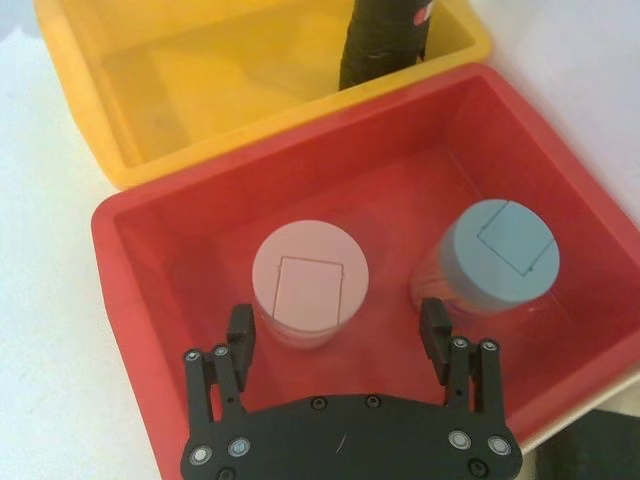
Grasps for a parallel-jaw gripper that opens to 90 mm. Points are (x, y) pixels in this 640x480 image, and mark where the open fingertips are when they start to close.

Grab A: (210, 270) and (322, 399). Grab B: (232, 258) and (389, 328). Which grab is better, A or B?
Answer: B

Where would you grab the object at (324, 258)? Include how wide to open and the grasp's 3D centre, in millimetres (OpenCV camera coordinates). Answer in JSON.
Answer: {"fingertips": [[237, 287], [382, 293]], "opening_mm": 70, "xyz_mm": [-6, 25, 190]}

